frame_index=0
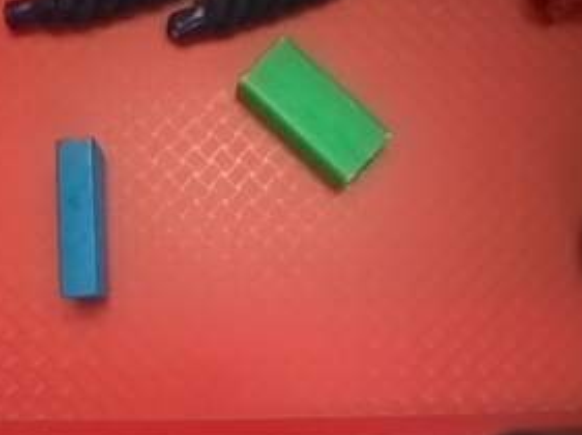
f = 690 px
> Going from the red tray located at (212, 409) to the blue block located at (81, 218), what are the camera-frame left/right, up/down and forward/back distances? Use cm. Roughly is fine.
Left 5 cm, up 8 cm, back 2 cm.
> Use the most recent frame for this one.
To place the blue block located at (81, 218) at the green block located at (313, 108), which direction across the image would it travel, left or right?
Right.
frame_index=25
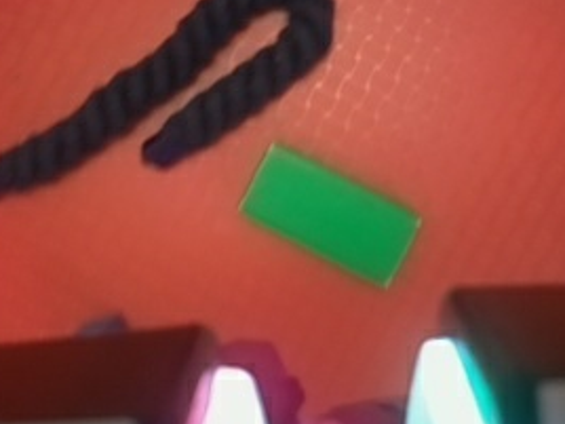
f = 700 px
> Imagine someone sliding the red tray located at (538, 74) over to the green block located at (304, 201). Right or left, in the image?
Left.
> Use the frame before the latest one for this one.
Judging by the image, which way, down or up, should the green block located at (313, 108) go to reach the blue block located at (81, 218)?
Down.
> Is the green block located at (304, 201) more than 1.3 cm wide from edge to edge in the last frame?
Yep.
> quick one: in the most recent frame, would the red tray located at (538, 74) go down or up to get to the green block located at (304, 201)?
Down.
